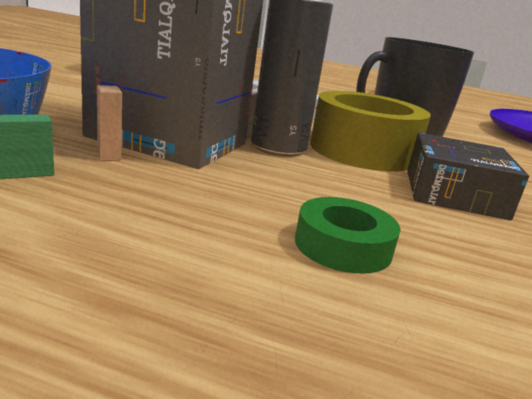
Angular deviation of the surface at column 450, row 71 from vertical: 1 degree
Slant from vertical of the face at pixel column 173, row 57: 0 degrees
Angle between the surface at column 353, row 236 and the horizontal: 0 degrees
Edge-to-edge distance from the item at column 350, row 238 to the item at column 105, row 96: 0.153 metres
